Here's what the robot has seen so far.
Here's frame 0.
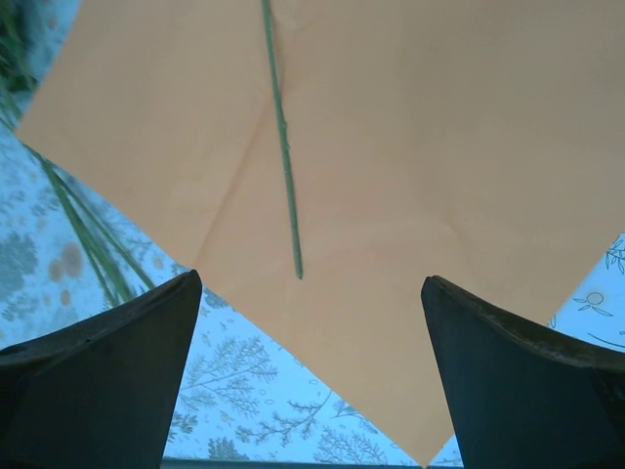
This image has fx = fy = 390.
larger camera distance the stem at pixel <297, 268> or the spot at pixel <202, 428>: the spot at pixel <202, 428>
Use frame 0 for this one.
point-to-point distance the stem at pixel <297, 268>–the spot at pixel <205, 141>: 155 millimeters
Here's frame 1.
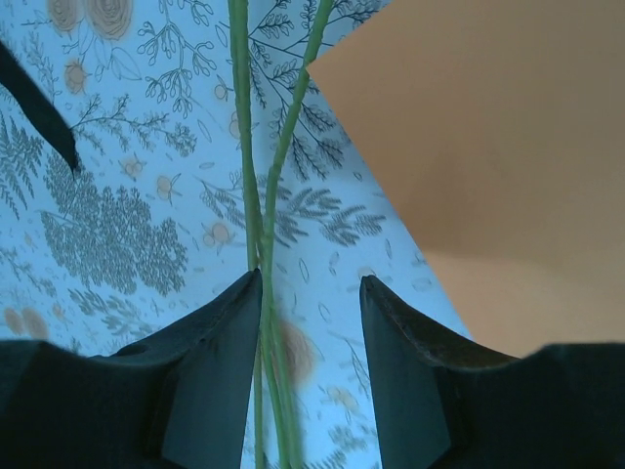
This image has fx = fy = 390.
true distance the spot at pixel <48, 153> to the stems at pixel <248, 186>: 181 millimeters
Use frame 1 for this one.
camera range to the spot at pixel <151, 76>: 212 millimeters
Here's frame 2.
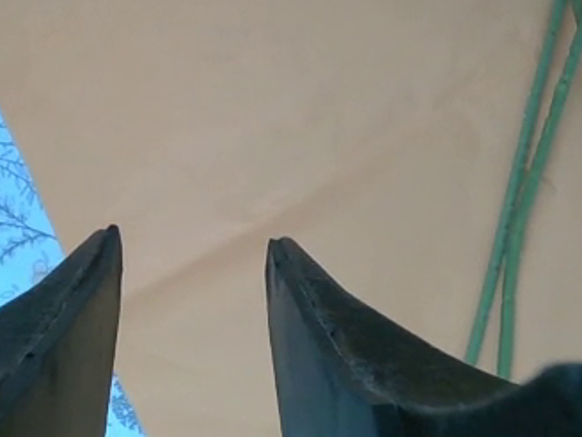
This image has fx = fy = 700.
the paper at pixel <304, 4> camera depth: 336 millimeters
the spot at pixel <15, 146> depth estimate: 372 millimeters
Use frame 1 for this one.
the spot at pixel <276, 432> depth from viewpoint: 243 millimeters
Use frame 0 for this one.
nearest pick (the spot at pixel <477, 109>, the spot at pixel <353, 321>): the spot at pixel <477, 109>
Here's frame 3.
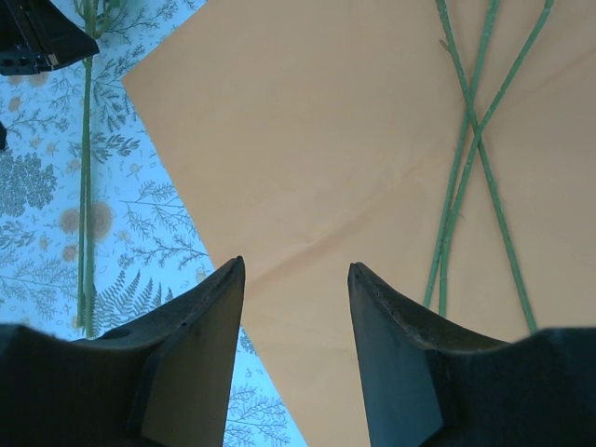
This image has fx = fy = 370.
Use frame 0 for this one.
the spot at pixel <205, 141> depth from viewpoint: 372 millimeters
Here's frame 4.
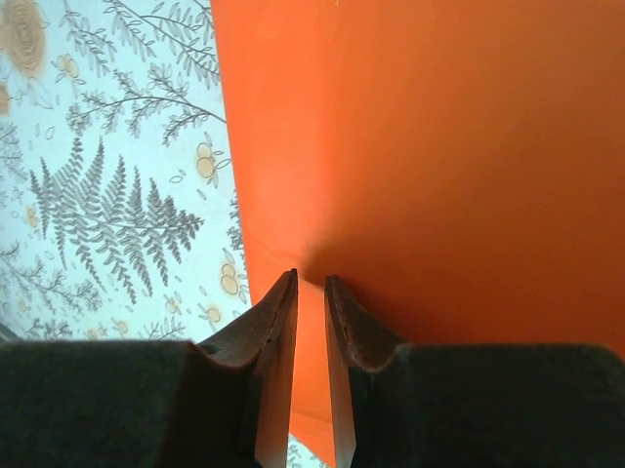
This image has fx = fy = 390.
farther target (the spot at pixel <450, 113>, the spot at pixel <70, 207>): the spot at pixel <70, 207>
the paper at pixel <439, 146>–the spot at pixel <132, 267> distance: 194 millimeters
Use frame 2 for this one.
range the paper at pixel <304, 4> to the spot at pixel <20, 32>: 162 millimeters
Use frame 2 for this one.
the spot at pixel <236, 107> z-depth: 344 millimeters
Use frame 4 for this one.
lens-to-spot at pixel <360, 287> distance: 147 millimeters
